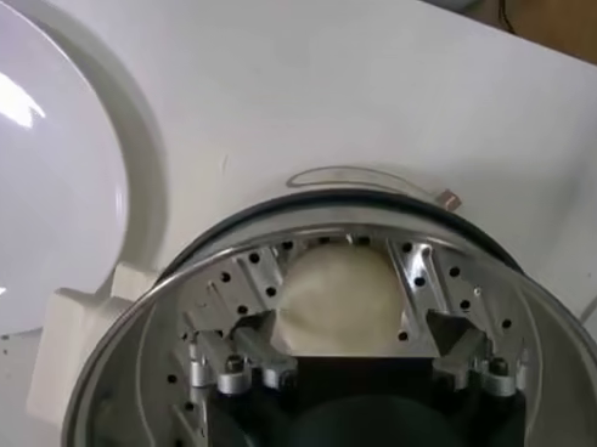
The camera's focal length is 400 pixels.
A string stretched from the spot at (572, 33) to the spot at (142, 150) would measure 44.1 inches.
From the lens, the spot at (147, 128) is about 14.9 inches away.
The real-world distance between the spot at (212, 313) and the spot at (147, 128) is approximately 8.0 inches.
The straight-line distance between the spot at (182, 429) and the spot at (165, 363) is 2.2 inches.
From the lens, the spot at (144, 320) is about 8.8 inches away.
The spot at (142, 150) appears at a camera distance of 15.2 inches.
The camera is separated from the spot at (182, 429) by 11.5 inches.
